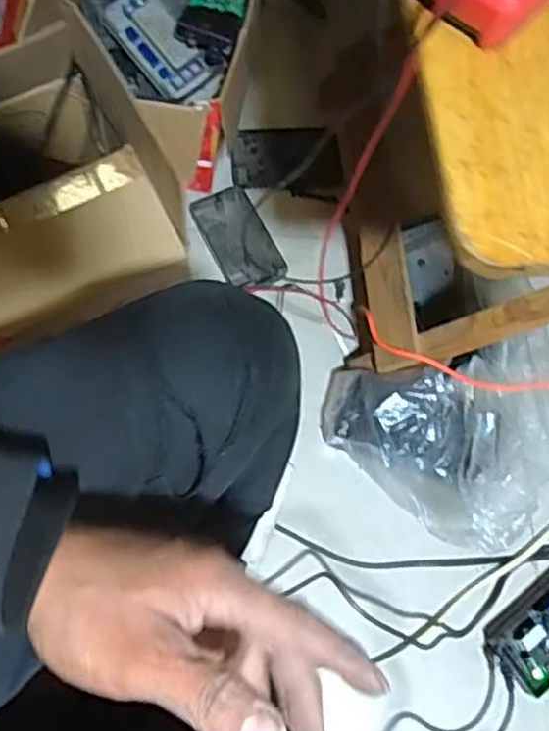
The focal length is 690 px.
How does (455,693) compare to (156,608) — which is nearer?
(156,608)

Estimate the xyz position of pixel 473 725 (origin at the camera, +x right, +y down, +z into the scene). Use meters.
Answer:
(0.208, 0.376, 0.778)

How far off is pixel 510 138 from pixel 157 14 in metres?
0.611

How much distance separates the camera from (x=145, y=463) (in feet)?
1.262

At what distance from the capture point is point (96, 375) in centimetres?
38.7

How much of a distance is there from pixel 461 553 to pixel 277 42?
0.788 meters

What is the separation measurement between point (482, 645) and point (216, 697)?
61.0cm

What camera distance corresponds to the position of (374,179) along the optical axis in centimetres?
93.8

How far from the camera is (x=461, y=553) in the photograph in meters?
0.852

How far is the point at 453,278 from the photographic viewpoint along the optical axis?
900 mm

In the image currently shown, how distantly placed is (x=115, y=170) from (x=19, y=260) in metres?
0.119

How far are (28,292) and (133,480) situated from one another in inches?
11.20

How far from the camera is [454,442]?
0.805 metres

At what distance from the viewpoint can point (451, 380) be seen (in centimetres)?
81.7

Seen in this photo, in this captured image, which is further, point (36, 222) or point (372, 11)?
point (372, 11)

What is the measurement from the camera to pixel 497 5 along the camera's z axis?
357 millimetres

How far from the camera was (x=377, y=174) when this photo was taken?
3.067 ft

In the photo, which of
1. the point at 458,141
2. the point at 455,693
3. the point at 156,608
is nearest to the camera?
the point at 156,608

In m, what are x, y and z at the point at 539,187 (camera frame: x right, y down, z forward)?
(0.142, -0.098, 0.367)

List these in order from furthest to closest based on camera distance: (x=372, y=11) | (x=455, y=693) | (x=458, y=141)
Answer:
(x=372, y=11) → (x=455, y=693) → (x=458, y=141)

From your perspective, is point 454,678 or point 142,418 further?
point 454,678

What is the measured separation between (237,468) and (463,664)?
1.712ft

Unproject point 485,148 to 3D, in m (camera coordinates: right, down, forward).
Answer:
(0.116, -0.122, 0.373)
